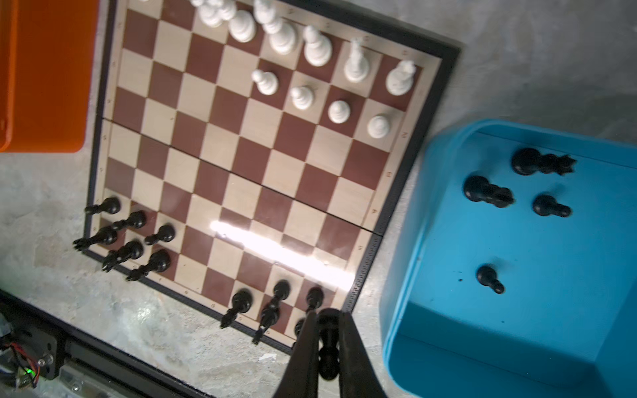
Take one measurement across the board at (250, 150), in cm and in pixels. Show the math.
Real size ≈ 28.3 cm
Edge pixels: (100, 90), (393, 208)
Size in the image = √((393 - 100)² + (208 - 90)²) = 316 px
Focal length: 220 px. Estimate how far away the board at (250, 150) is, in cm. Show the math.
Distance = focal length × real size / size in the image = 220 × 28.3 / 316 = 19.7 cm
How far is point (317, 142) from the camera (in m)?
0.186
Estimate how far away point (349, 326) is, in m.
0.088
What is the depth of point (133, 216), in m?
0.216
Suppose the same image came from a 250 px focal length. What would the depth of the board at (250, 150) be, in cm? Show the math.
Distance = focal length × real size / size in the image = 250 × 28.3 / 316 = 22.4 cm
